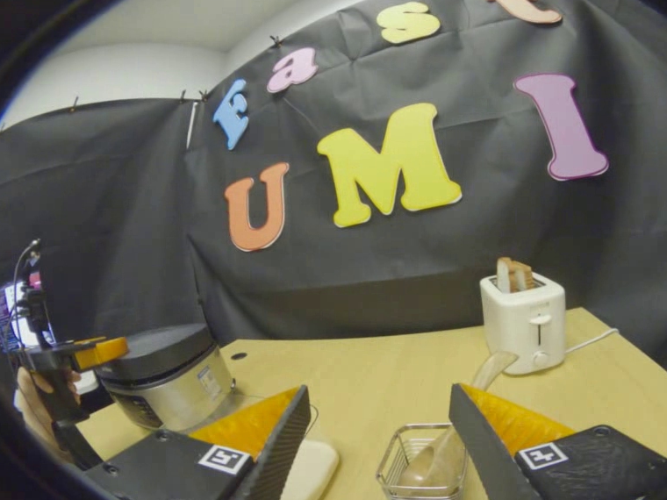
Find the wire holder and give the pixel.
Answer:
[425,468]

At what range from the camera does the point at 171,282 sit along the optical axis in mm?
1128

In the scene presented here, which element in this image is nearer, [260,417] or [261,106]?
[260,417]

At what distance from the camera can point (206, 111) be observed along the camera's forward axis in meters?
1.14

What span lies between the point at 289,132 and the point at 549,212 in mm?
798

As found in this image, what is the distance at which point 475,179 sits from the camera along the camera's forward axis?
0.59 metres

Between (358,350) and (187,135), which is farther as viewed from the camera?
(187,135)

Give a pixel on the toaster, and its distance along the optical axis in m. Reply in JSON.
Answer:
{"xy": [524, 323], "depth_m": 0.363}

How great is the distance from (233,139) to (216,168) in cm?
15.2

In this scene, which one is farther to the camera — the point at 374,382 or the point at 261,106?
the point at 261,106

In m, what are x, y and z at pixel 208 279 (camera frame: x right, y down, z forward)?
(-0.532, 0.123, 1.138)

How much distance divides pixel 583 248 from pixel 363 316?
610mm

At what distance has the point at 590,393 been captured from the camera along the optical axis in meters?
0.24

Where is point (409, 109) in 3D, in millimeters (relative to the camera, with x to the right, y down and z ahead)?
(178, -420, 650)

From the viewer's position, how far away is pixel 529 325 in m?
0.36

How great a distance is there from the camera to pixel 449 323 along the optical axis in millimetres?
667

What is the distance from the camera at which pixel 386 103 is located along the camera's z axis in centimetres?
68.6

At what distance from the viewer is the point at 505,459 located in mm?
55

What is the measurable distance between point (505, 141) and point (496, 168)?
0.08 m

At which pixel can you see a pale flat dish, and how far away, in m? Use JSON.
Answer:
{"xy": [308, 473], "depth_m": 0.250}
